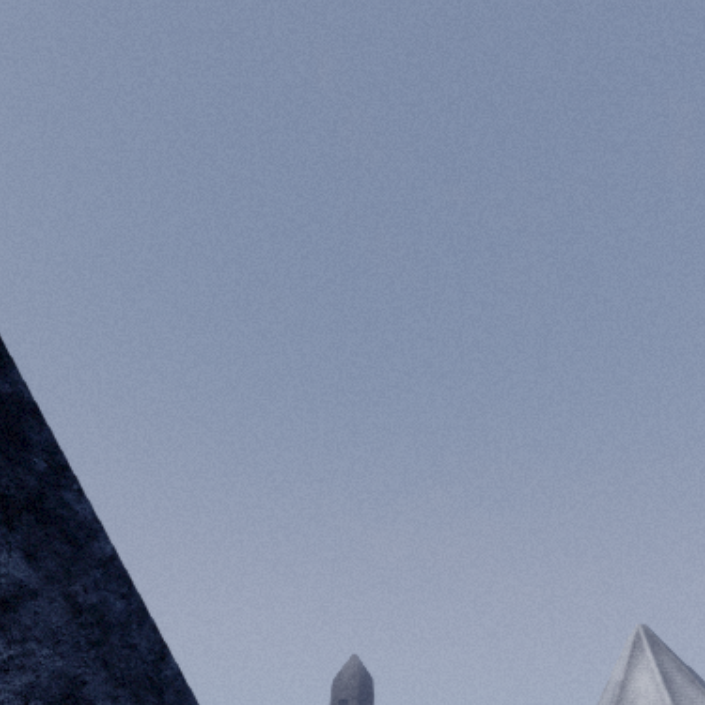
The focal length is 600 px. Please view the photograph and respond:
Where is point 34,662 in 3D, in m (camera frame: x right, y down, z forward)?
(-0.84, 0.84, 1.56)

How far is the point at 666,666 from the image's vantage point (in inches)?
668

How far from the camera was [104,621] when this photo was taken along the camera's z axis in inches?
69.2

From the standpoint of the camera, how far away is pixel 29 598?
163 centimetres

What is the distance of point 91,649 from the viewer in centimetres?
167

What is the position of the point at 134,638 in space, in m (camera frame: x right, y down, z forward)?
(-0.68, 0.91, 1.83)

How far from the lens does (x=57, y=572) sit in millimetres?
1717

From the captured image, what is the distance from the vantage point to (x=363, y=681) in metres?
25.5

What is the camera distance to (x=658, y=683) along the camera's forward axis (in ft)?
53.4

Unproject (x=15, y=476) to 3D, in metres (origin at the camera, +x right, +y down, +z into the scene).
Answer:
(-0.96, 0.38, 1.78)

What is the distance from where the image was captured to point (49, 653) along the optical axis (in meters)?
1.60

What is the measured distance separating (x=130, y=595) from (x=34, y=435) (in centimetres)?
59

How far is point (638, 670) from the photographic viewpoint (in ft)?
56.0
